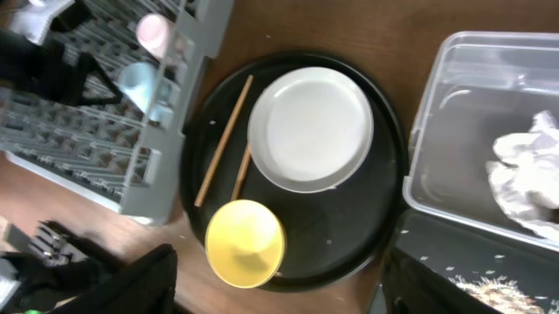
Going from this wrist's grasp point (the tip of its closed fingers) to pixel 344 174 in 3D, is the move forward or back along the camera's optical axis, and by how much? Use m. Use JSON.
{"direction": "forward", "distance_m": 0.298}

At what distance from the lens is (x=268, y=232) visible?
0.429 m

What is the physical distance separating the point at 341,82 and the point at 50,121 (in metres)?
0.655

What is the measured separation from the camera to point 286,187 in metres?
0.419

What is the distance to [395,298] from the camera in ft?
0.277

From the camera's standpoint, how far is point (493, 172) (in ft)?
1.003

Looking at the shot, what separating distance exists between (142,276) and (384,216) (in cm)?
36.0

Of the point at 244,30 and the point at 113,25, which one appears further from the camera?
the point at 113,25

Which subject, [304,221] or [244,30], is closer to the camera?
[304,221]

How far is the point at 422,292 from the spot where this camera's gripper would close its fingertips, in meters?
0.044

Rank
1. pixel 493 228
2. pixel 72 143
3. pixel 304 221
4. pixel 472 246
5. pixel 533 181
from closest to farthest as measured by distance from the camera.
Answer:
pixel 493 228 → pixel 533 181 → pixel 472 246 → pixel 304 221 → pixel 72 143

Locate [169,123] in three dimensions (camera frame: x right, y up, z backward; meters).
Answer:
(-0.178, 0.054, -0.470)

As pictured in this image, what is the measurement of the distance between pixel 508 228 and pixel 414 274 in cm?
31.8

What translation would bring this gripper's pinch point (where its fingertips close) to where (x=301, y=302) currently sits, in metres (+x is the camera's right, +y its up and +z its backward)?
(0.036, -0.176, -0.311)

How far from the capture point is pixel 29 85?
318mm

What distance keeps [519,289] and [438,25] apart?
34.5 cm

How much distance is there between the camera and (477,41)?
0.286m

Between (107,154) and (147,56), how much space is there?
0.714ft

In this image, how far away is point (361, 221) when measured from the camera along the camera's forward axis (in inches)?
15.39

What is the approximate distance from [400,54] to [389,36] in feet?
0.114

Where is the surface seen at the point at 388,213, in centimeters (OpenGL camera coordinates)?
(14.9, -7.7, -37.9)

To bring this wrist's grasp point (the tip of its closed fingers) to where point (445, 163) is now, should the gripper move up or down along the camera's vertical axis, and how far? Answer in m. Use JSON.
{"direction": "up", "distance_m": 0.025}

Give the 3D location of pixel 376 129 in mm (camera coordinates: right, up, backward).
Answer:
(141, 37, -399)

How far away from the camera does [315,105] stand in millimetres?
438

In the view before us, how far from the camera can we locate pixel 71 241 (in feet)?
1.894

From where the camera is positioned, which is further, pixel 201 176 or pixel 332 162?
pixel 201 176

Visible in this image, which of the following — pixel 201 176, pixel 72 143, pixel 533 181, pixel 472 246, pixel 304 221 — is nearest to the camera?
pixel 533 181
